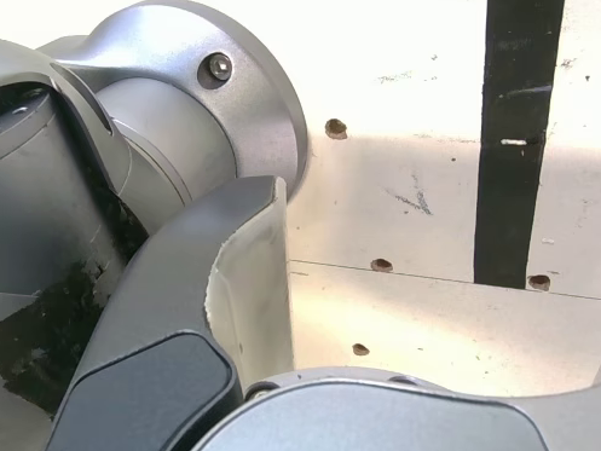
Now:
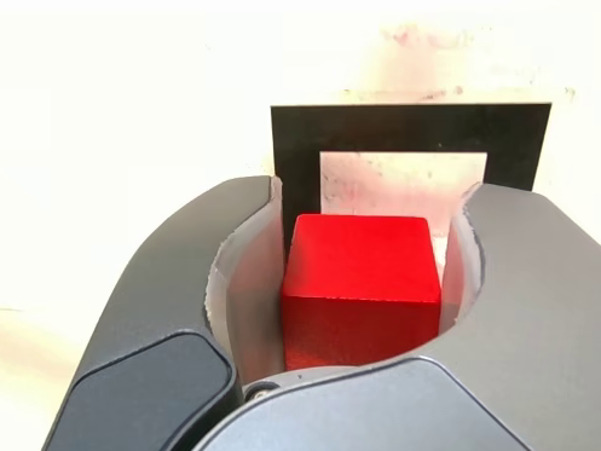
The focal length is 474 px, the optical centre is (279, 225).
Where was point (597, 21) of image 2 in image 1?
out of view
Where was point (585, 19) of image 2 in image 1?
out of view
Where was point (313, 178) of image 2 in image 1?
out of view
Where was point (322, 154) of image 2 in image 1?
out of view
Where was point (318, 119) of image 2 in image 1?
out of view
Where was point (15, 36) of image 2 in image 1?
out of view
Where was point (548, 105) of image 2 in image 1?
out of view
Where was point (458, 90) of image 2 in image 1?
out of view
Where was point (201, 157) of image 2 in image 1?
out of view
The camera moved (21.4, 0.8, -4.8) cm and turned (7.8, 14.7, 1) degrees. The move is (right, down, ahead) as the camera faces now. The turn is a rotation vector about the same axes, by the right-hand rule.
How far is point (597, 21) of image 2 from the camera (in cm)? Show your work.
In image 1: out of view, so can't triangulate
Estimated depth ~ 14.6 cm
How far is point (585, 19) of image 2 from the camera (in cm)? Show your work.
In image 1: out of view, so can't triangulate
Estimated depth ~ 14.6 cm
